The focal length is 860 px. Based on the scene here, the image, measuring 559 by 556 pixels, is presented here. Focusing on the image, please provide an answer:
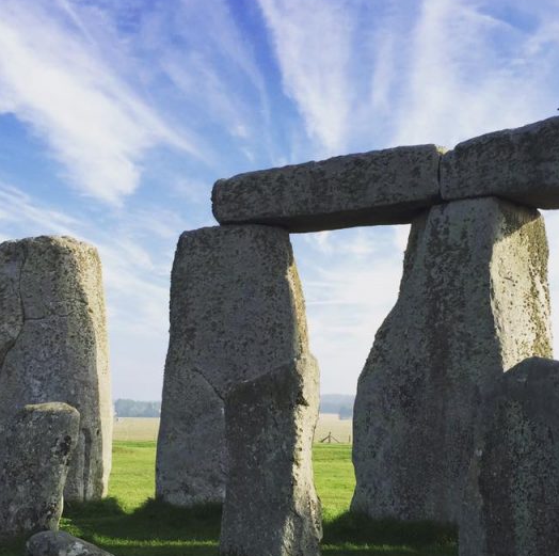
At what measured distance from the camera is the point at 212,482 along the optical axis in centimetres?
1231

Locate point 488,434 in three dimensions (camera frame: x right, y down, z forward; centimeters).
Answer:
(151, 114, 620)

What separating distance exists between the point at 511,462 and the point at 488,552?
0.69 metres

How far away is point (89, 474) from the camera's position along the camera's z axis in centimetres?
1319

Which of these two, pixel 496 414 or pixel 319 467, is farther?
pixel 319 467

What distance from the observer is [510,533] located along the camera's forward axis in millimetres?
5929

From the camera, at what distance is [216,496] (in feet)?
40.2

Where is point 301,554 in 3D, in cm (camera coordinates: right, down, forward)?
(20, 248, 767)

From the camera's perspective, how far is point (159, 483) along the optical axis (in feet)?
41.5

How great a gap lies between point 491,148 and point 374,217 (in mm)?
1990

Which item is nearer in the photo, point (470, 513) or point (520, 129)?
point (470, 513)

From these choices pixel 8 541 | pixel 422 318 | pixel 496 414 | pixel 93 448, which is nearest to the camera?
pixel 496 414

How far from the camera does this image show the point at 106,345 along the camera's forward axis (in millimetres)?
14052

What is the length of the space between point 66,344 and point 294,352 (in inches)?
143

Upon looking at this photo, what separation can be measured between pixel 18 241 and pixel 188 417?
4.07m

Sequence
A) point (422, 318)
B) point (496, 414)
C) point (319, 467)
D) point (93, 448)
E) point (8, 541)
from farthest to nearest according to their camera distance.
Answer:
point (319, 467) → point (93, 448) → point (422, 318) → point (8, 541) → point (496, 414)

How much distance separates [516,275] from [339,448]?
19126mm

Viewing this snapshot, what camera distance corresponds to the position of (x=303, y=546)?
7.69m

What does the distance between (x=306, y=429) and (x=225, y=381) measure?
4.93 meters

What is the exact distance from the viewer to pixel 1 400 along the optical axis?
13271 mm

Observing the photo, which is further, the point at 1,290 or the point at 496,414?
the point at 1,290

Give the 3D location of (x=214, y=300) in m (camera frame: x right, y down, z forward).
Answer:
(-0.97, 0.34, 12.93)

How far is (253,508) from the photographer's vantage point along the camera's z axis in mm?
7674
